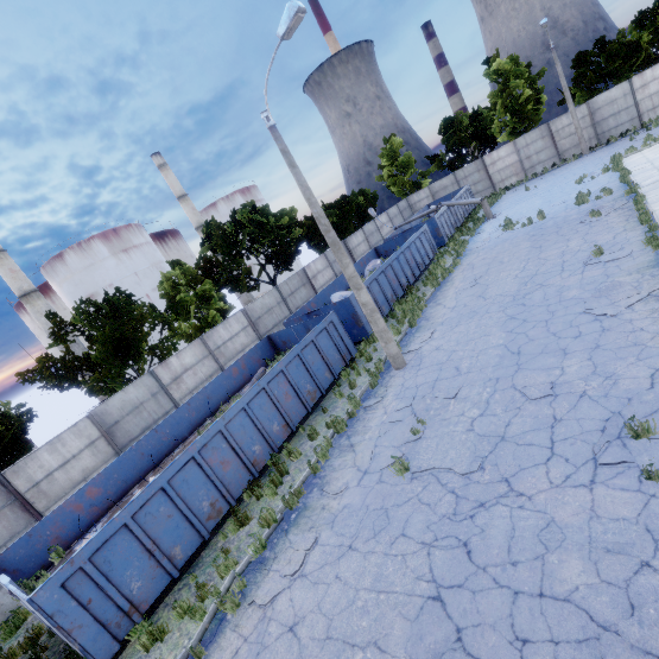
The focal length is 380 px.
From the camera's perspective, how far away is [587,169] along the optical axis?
25.8 m

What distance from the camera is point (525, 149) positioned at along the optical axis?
33554mm

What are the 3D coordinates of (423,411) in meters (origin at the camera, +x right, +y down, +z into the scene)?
(2.50, 2.17, 9.92)

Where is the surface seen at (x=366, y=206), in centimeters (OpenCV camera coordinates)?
(377, -1234, 3792)

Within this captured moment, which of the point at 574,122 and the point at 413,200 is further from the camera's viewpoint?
the point at 413,200

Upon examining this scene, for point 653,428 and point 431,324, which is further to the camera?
point 431,324

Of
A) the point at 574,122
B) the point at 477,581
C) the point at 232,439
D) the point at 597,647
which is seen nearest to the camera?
the point at 597,647

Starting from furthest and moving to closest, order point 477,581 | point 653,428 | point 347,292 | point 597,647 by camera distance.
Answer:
1. point 347,292
2. point 653,428
3. point 477,581
4. point 597,647

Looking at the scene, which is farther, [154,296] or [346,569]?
[154,296]

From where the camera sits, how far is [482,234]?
964 inches

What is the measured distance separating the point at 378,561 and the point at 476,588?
185 cm

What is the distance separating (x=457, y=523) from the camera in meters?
6.47

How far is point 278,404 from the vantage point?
12337 mm

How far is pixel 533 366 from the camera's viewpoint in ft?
30.3

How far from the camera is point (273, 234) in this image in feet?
89.3

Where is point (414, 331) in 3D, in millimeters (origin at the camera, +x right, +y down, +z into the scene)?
(3543, 98, 15441)

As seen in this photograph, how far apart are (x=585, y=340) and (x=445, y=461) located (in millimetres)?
4770

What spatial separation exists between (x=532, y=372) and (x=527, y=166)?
107 feet

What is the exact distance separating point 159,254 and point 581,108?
1950 inches

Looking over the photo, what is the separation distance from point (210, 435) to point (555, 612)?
27.5 feet

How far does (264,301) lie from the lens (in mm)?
22247

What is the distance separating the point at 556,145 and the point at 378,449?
35.0 m

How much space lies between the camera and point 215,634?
715 cm
